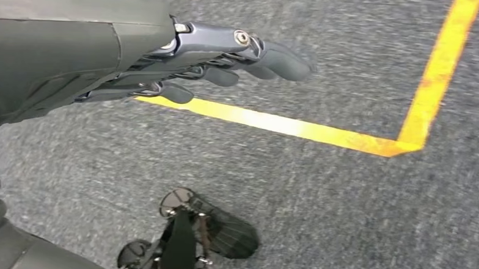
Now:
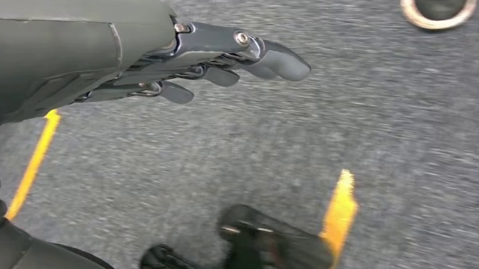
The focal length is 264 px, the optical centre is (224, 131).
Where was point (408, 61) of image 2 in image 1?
[347, 48]
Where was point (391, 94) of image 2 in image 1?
[332, 78]
